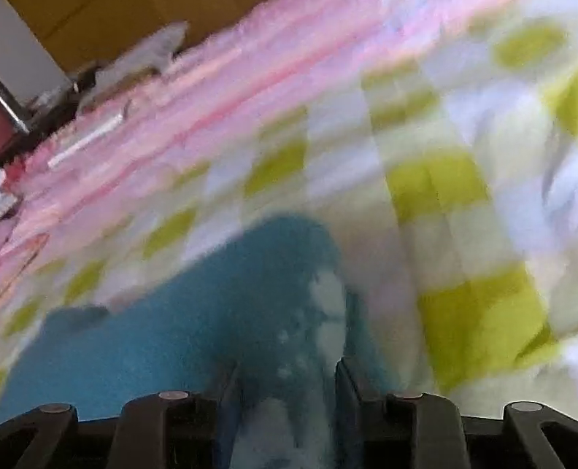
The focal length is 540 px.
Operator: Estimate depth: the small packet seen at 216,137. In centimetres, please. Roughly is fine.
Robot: can't see any small packet
